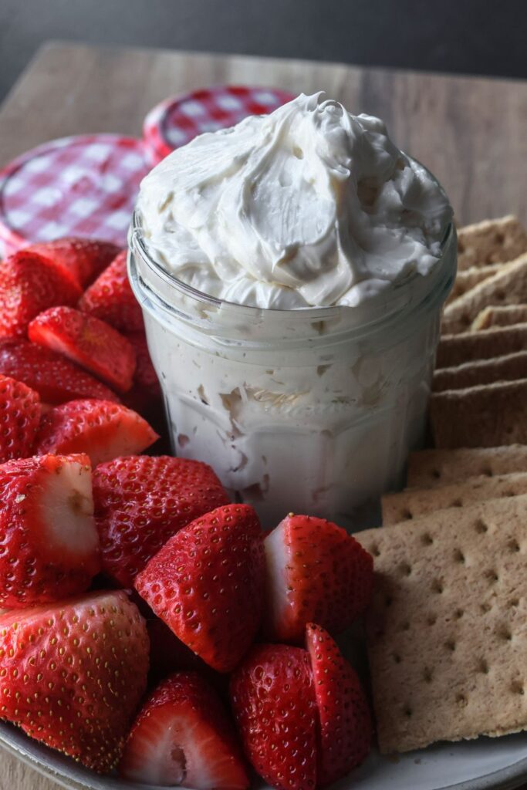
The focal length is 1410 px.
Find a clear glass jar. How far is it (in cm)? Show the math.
Location: (295, 389)
Opposite edges: (153, 358), (425, 415)
Size in the image = √((425 − 153)² + (415 − 358)²) = 278 px
Real size ≈ 6.5 cm
Depth = focal length × real size / size in the image = 1410 × 6.5 / 278 = 33.0 cm
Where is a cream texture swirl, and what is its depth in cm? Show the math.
Location: (294, 209)
Opposite edges: (140, 211), (450, 209)
Size in the image = √((450 − 140)² + (211 − 209)²) = 310 px
Real size ≈ 6.9 cm
Depth = focal length × real size / size in the image = 1410 × 6.9 / 310 = 31.4 cm
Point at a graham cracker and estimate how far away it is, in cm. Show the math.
Location: (471, 278)
Opposite edges: (447, 299), (501, 263)
Size in the image = √((501 − 447)² + (299 − 263)²) = 65 px
Real size ≈ 1.9 cm
Depth = focal length × real size / size in the image = 1410 × 1.9 / 65 = 41.2 cm
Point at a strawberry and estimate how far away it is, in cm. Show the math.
Location: (211, 584)
Opposite edges: (203, 660), (217, 508)
Size in the image = √((217 − 203)² + (660 − 508)²) = 153 px
Real size ≈ 3.2 cm
Depth = focal length × real size / size in the image = 1410 × 3.2 / 153 = 29.5 cm
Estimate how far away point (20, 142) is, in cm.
54.4
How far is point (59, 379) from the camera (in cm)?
34.8
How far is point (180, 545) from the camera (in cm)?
30.3
